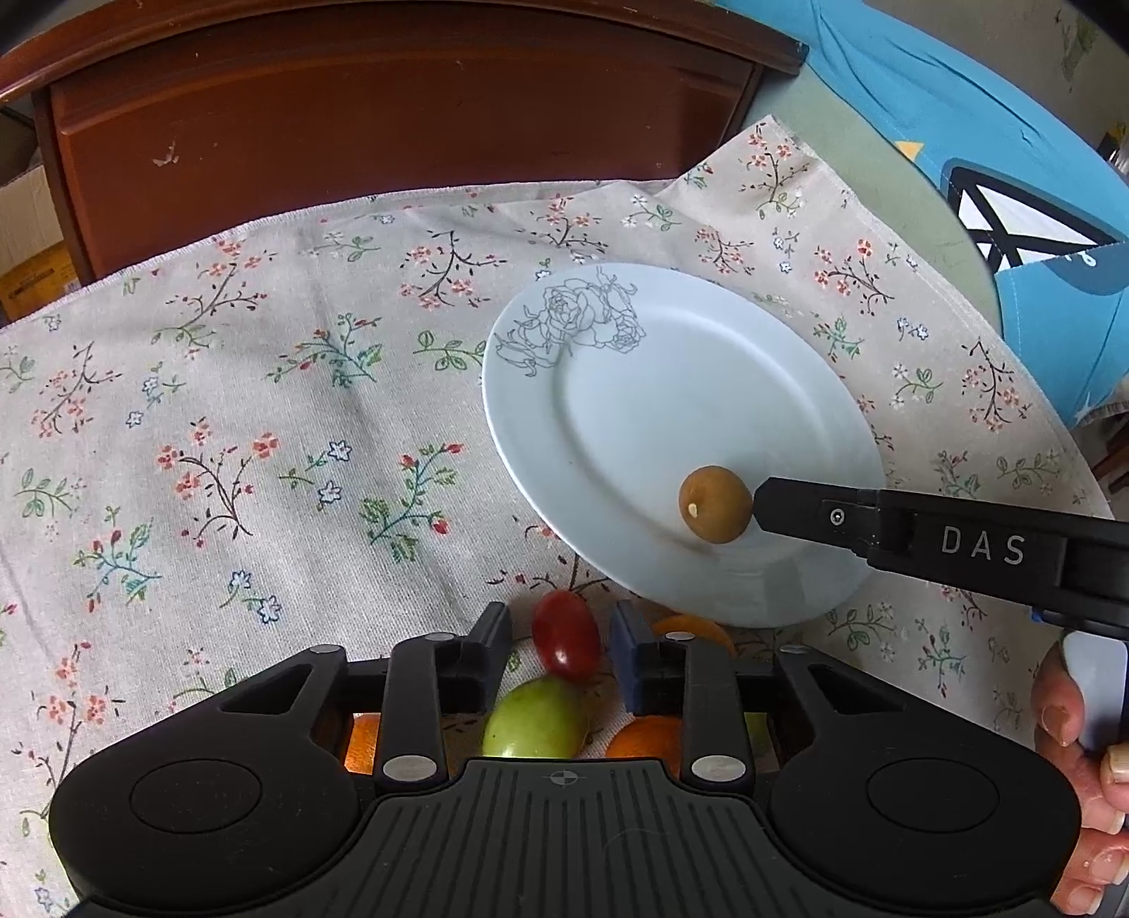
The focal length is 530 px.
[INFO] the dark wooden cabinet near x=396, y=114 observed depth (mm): 217
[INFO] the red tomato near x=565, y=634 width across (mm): 19
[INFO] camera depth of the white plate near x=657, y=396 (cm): 24
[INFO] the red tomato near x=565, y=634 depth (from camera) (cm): 15
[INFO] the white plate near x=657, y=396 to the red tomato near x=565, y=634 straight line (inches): 5
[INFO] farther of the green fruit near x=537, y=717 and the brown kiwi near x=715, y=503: brown kiwi
